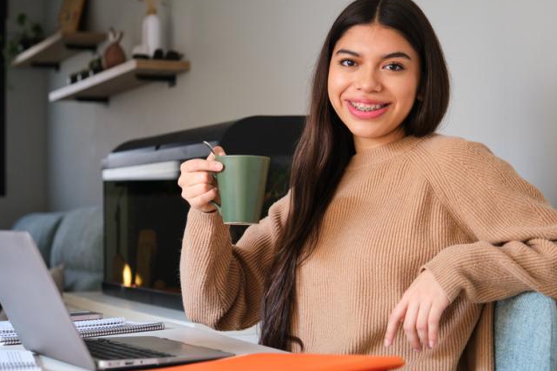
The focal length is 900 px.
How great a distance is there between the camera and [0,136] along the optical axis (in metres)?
5.62

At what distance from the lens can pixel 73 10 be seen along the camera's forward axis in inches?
188

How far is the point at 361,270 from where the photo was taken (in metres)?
1.39

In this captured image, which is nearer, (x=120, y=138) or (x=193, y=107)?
(x=193, y=107)

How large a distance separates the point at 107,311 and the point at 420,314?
1692 millimetres

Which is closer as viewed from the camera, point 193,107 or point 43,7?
point 193,107

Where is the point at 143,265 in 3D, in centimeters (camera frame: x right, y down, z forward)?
(-41, 24, 272)

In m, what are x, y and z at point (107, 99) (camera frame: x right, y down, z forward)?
(-0.88, -0.44, 4.61)

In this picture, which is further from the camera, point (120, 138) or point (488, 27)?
point (120, 138)

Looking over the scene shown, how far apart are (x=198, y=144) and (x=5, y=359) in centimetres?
130

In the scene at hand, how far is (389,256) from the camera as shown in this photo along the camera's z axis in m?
1.37

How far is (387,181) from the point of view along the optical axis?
1457 mm

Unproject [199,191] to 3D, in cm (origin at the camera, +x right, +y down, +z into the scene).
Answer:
(-11, 1, 131)

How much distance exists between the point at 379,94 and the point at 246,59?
5.62 ft

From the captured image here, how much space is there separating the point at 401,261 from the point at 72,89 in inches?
134

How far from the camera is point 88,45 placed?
4716 mm

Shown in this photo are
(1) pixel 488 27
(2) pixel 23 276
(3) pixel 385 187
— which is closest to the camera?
(2) pixel 23 276

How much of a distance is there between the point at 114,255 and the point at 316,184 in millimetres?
1558

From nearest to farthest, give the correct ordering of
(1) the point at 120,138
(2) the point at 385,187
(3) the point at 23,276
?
1. (3) the point at 23,276
2. (2) the point at 385,187
3. (1) the point at 120,138

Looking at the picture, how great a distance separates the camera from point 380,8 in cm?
150

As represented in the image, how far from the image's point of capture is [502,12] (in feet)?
6.35

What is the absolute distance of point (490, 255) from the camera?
123cm

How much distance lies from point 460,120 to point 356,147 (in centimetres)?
58
